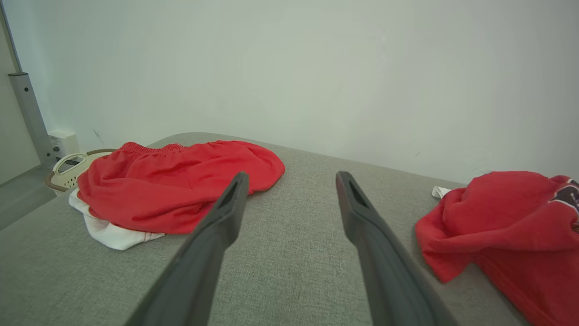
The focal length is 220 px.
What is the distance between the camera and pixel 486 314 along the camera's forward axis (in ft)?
0.631

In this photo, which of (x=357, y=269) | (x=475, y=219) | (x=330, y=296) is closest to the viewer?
(x=330, y=296)

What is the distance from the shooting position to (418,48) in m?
0.489

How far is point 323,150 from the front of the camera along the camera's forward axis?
62.6cm

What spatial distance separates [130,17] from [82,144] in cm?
48.2

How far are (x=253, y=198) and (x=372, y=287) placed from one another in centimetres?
22.9

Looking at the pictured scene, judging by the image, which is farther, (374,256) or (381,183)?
(381,183)

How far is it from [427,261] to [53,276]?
35.8 cm

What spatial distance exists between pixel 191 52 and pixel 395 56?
519 mm

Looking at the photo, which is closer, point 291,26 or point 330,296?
point 330,296

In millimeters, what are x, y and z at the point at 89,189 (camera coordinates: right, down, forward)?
(-226, 20, 236)

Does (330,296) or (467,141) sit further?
(467,141)

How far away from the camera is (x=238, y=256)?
8.34 inches

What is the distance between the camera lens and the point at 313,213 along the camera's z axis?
0.273 metres

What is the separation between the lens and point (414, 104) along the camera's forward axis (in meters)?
0.541

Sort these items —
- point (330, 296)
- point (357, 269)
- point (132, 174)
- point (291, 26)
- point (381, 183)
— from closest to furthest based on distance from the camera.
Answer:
point (330, 296), point (357, 269), point (132, 174), point (381, 183), point (291, 26)

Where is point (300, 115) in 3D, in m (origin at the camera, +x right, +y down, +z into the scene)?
(0.032, -0.158, 0.595)

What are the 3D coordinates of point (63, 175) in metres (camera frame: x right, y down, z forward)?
(-0.645, 0.008, 0.587)

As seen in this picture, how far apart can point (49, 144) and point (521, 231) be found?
1.137m

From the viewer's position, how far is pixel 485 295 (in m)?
0.208

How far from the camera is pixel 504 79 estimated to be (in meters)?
0.485

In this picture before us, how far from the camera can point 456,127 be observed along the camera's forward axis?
547 mm

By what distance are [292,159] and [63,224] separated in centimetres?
32.4
